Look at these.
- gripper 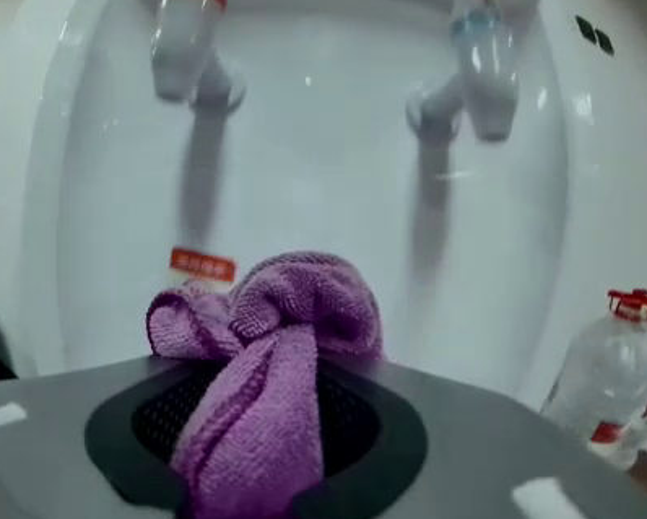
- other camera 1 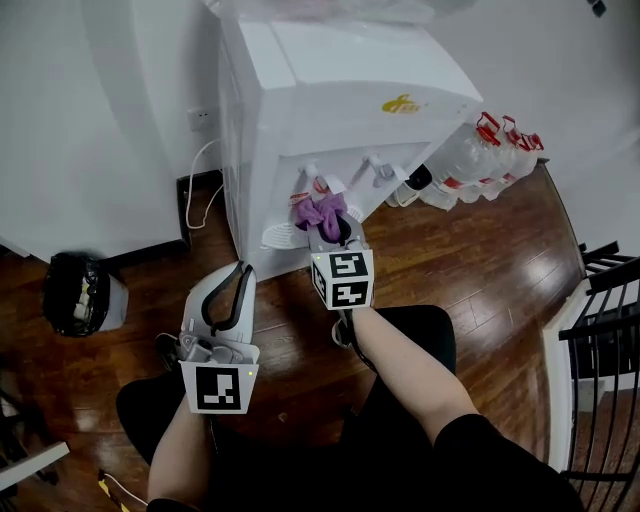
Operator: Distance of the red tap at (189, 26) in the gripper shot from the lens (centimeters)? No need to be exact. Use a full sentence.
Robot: The camera's distance to the red tap at (189, 26) in the gripper shot comes out to 5 cm.
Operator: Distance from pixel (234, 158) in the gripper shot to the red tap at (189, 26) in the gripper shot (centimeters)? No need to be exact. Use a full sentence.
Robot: A string stretched from the red tap at (189, 26) in the gripper shot to pixel (234, 158) in the gripper shot would measure 6 cm.
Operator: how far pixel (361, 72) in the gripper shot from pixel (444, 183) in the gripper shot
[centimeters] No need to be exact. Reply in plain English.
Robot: Straight-line distance, pixel (361, 72) in the gripper shot to pixel (444, 183) in the gripper shot: 7 cm.
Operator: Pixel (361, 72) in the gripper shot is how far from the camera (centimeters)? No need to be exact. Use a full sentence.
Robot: From the lens, pixel (361, 72) in the gripper shot is about 10 cm away.
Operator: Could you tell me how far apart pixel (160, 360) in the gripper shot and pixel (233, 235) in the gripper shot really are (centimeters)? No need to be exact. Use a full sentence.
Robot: In the real scene, pixel (160, 360) in the gripper shot and pixel (233, 235) in the gripper shot are separated by 6 cm, point to point.
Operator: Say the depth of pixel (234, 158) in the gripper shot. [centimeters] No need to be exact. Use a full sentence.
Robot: The z-distance from the camera to pixel (234, 158) in the gripper shot is 10 cm.
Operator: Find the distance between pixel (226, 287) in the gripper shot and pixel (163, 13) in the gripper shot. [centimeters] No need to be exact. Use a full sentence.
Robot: The estimated distance from pixel (163, 13) in the gripper shot to pixel (226, 287) in the gripper shot is 11 cm.
